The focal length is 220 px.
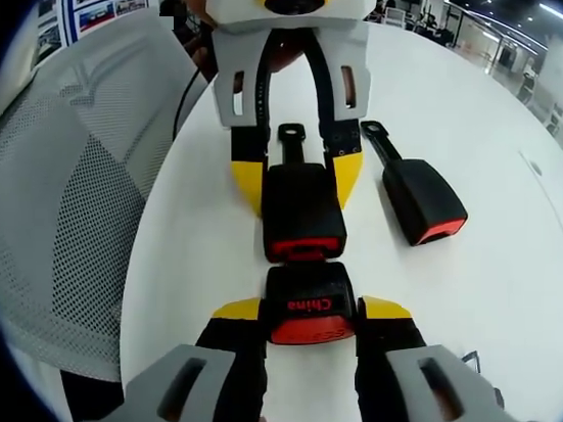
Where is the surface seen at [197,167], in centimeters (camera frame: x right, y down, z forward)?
(-8.6, -4.4, 20.7)

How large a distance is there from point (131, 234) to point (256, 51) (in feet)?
0.627

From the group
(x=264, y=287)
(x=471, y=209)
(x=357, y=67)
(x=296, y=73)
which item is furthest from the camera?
(x=296, y=73)

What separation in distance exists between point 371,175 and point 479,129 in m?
0.279

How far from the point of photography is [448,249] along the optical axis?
0.142m

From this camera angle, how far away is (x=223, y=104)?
0.373ft

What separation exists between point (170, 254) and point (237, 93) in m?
0.127

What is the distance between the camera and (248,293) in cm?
13.6

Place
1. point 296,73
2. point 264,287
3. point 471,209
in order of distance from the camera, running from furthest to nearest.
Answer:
point 296,73, point 471,209, point 264,287

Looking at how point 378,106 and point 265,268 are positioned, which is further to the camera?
point 378,106

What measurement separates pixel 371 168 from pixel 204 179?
16.0 centimetres

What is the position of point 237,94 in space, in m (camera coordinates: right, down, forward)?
(-0.027, -0.069, 0.114)

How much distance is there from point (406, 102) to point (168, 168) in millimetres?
340

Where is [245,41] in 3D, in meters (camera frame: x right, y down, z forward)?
(-0.022, -0.091, 0.090)

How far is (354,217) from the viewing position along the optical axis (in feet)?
0.545

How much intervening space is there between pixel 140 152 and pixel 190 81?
150 mm

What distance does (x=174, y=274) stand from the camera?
14.4cm

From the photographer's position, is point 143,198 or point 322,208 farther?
point 143,198

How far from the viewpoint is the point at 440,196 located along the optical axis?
0.134 m

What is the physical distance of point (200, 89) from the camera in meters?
0.303

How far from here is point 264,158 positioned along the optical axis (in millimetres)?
131

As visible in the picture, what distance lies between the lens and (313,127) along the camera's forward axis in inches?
9.03

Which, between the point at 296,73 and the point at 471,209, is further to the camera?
the point at 296,73
